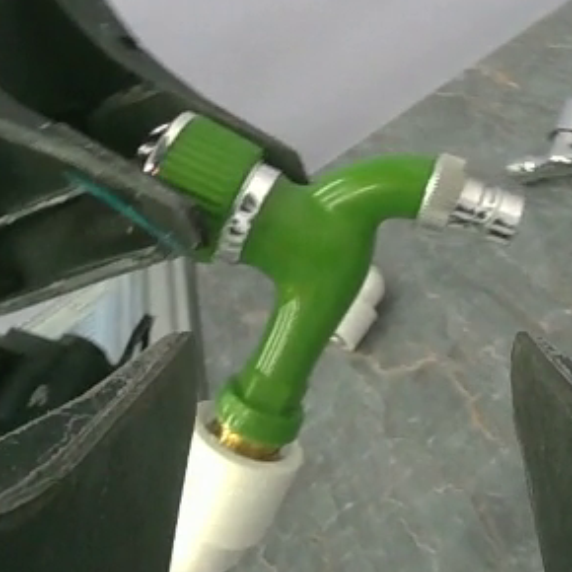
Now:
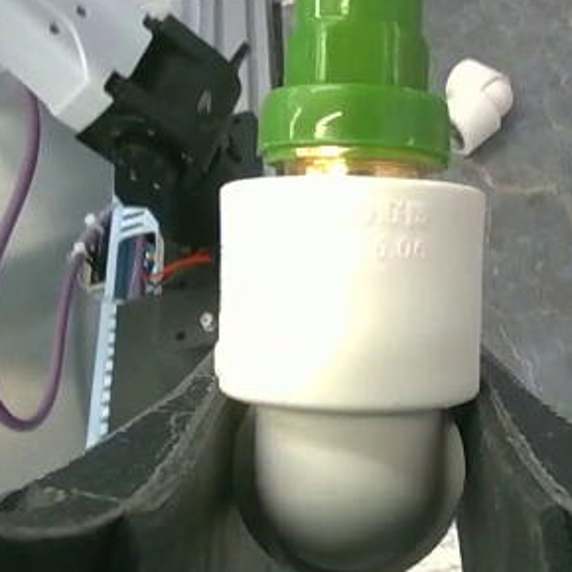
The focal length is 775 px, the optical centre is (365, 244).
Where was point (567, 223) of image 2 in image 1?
[450, 390]
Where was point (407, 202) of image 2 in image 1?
moved
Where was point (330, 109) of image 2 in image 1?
moved
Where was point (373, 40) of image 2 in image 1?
moved
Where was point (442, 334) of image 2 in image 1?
moved
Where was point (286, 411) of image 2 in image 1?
moved
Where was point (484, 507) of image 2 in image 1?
on the gripper
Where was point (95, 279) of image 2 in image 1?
out of view
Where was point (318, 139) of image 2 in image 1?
moved
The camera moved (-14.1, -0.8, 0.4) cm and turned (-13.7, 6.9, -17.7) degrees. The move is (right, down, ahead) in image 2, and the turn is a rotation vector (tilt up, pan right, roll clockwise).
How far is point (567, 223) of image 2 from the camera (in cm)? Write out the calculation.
Same point in image 1: (450, 390)
Lens distortion: small
Corrected for the turn = (450, 390) rotated by (13.7, -6.9, 17.7) degrees = (338, 210)
Disparity in x = 338 - 567 = -229 px
Pixels from centre = 338 - 365 = -27 px
Depth = (focal length × move right - pixels from centre × move ahead) / disparity = (775 × (-14.1) - (-27) × 0.4) / (-229) = (-10927.5 - (-10.8)) / (-229) = -10916.7 / (-229) = 47.7 cm
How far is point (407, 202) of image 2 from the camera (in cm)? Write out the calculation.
Same point in image 1: it moved, so can't triangulate
Depth by eye ≈ 10.0 cm
